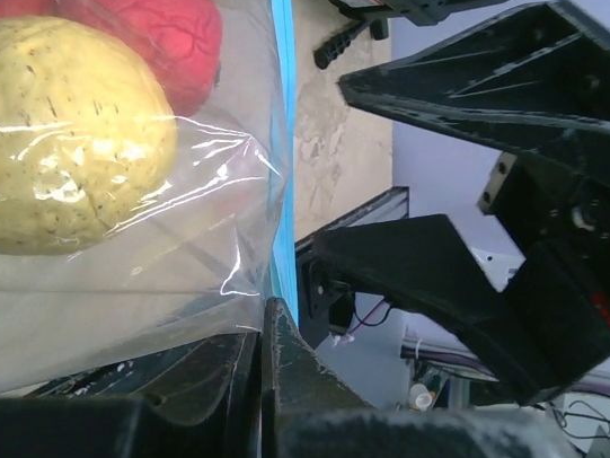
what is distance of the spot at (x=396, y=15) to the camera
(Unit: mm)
The spot at (x=396, y=15) sits about 585 millimeters away.
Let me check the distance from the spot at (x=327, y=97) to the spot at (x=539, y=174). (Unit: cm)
Estimated: 41.0 centimeters.
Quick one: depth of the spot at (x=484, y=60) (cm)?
Estimated at 17.6 centimeters.
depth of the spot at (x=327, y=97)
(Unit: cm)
Depth: 58.6 centimeters.
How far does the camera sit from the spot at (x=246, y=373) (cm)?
The camera is 8.9 centimeters from the spot at (x=246, y=373).
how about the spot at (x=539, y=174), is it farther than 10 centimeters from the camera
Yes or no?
Yes.
